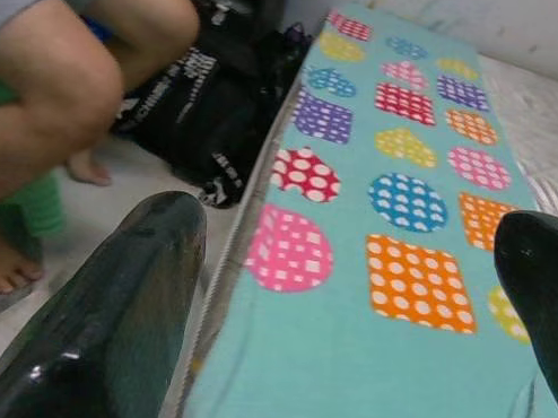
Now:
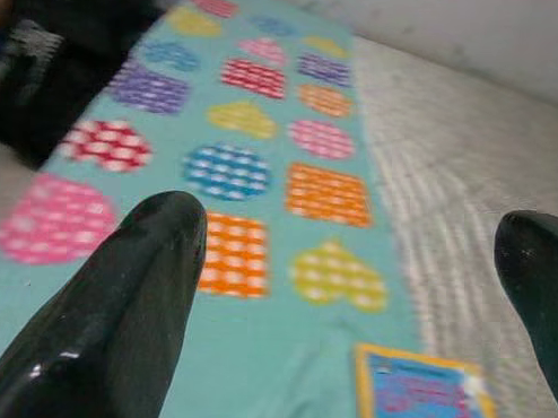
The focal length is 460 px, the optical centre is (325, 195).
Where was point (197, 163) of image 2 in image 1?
[380, 193]
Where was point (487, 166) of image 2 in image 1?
out of view
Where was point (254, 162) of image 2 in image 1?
[427, 192]
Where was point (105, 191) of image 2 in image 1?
[314, 221]
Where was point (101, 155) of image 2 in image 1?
[301, 184]
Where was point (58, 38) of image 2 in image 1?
[211, 61]
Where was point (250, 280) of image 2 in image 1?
[458, 315]
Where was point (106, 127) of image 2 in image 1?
[298, 156]
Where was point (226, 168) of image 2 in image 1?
[406, 199]
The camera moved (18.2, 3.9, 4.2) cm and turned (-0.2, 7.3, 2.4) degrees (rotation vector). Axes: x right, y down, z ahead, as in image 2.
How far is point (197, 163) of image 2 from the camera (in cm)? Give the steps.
Match in image 1: (380, 193)
Lens distortion: small
With the camera's turn undone = (380, 193) rotated by (0.2, -7.3, -2.4) degrees = (321, 190)
Disparity in x = 321 - 197 = 124 px
Pixels from centre = 321 - 325 = -4 px
Depth = (focal length * move right - pixels from centre * move ahead) / disparity = (460 * 18.2 - (-4) * 4.2) / 124 = (8372 - (-16.8)) / 124 = 8388.8 / 124 = 67.7 cm
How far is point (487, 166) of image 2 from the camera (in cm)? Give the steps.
Match in image 1: out of view, so can't triangulate
Depth ~ 100.9 cm
